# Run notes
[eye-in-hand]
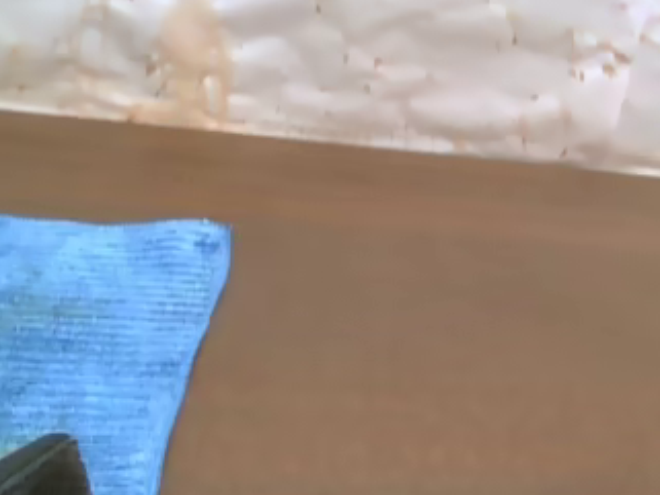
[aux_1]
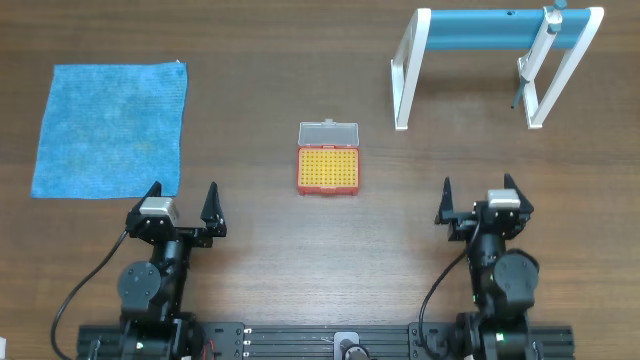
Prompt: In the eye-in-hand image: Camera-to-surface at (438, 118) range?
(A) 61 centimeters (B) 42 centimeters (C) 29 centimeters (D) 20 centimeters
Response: A

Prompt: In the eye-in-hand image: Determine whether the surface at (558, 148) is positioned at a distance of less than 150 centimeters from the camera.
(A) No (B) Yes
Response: B

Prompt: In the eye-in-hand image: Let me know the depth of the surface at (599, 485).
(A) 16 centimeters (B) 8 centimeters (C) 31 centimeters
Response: C

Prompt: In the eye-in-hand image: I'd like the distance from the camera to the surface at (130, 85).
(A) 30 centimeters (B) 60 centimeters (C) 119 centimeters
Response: B

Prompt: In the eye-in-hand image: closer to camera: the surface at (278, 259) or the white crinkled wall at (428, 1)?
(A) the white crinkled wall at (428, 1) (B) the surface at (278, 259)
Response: B

